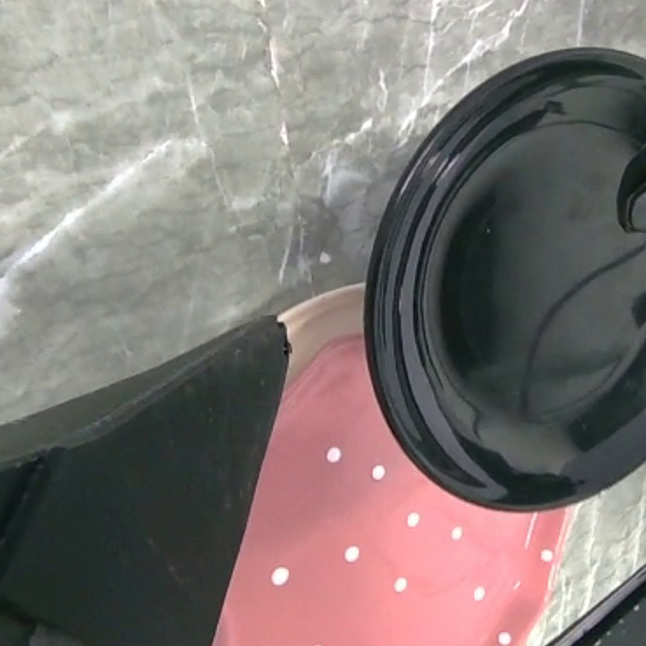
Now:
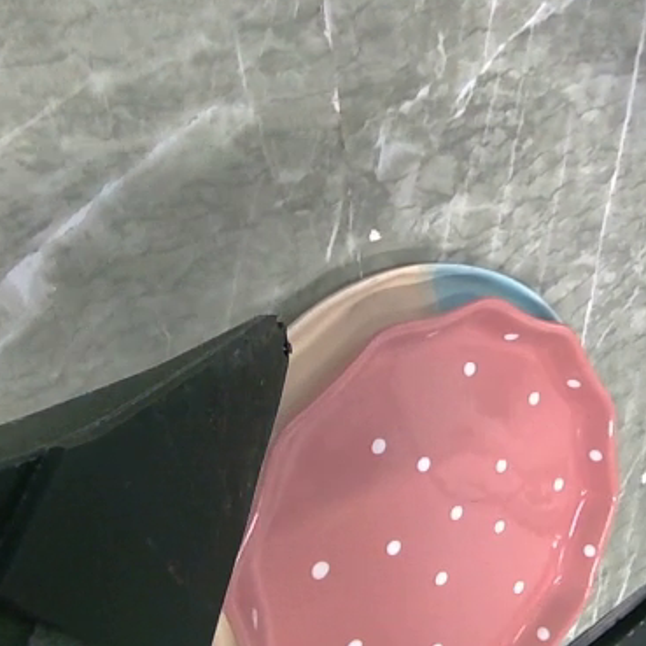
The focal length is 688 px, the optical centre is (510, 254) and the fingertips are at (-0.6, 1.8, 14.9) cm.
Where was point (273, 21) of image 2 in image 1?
[223, 63]
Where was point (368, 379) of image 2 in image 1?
[322, 388]
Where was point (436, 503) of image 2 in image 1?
[393, 510]
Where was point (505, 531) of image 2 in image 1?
[462, 537]
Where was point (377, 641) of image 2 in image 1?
out of view
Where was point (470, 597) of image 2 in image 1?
[430, 603]
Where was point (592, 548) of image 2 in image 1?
[549, 554]
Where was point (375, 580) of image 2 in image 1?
[334, 586]
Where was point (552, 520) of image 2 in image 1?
[509, 527]
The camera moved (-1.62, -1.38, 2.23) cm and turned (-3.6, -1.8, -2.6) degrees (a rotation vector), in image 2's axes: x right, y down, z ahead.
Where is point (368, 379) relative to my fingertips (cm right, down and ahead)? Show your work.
In image 1: (322, 388)
Lens distortion: small
With the camera's turn undone = (322, 388) rotated by (3.6, 1.8, 2.6) degrees = (342, 335)
Shift in y = 335 - 379 = -44 px
Pixels from centre = 335 - 254 = 81 px
Depth = (focal length * move down - pixels from centre * move ahead) / shift = (688 * (-1.38) - 81 * 2.23) / (-44) = (-949.44 - 180.63) / (-44) = -1130.07 / (-44) = 25.7 cm
Right of the camera = (x - centre x) * depth / focal length = (368 - 510) * 25.7 / 688 = -5.3 cm
Down from the camera = (y - centre y) * depth / focal length = (379 - 254) * 25.7 / 688 = 4.7 cm
From the fingertips = (right, down, depth) - fingertips = (-5.3, 4.7, 25.7) - (-0.6, 1.8, 14.9) = (-4.7, 2.9, 10.8) cm
Would closing now pinch that exact spot? no
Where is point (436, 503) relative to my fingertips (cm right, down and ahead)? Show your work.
In image 1: (393, 510)
Lens distortion: small
With the camera's turn undone = (393, 510) rotated by (3.6, 1.8, 2.6) degrees = (407, 456)
Shift in y = 456 - 503 = -47 px
Pixels from centre = 456 - 254 = 202 px
Depth = (focal length * move down - pixels from centre * move ahead) / shift = (688 * (-1.38) - 202 * 2.23) / (-47) = (-949.44 - 450.46) / (-47) = -1399.9 / (-47) = 29.8 cm
Right of the camera = (x - centre x) * depth / focal length = (436 - 510) * 29.8 / 688 = -3.2 cm
Down from the camera = (y - centre y) * depth / focal length = (503 - 254) * 29.8 / 688 = 10.8 cm
From the fingertips = (right, down, depth) - fingertips = (-3.2, 10.8, 29.8) - (-0.6, 1.8, 14.9) = (-2.6, 9.0, 14.9) cm
Would closing now pinch that exact spot? no
